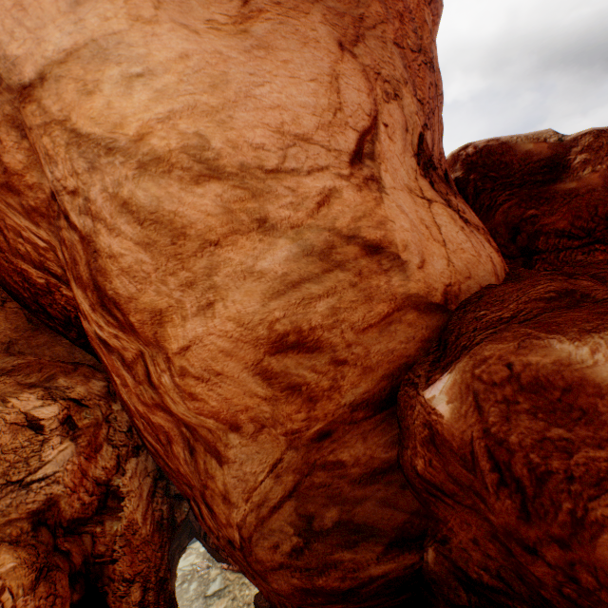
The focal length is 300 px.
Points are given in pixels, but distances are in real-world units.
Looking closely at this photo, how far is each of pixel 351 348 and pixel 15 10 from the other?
10253 mm

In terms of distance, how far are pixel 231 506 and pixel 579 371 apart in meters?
8.12

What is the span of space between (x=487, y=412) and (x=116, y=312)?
8.17 metres

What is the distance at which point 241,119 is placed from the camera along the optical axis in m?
6.37

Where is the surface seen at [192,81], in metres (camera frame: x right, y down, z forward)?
(-2.29, -4.57, 6.24)

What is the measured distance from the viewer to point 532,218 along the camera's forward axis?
17328mm

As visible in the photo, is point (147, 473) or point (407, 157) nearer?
point (407, 157)

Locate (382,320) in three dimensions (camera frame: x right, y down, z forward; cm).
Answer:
(176, 37, 684)

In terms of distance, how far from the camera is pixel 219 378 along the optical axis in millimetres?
6816

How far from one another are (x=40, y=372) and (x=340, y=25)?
15524mm

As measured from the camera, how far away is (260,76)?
22.1ft

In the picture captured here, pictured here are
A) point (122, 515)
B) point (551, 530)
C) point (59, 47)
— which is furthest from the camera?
point (122, 515)

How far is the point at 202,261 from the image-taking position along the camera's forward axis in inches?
253

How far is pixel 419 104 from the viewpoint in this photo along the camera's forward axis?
9.91 metres

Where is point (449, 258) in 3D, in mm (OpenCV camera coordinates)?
(3886, -1203, 8102)

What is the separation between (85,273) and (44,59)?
4459mm

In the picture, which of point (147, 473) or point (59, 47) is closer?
point (59, 47)

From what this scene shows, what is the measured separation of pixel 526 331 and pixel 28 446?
1361cm

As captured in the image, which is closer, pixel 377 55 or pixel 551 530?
pixel 551 530

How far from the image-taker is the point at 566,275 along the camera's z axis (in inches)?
245

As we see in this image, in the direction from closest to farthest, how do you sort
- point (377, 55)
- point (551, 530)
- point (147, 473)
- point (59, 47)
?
point (551, 530) → point (59, 47) → point (377, 55) → point (147, 473)

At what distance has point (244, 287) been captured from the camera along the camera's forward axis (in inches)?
252

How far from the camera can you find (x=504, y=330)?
19.5 ft
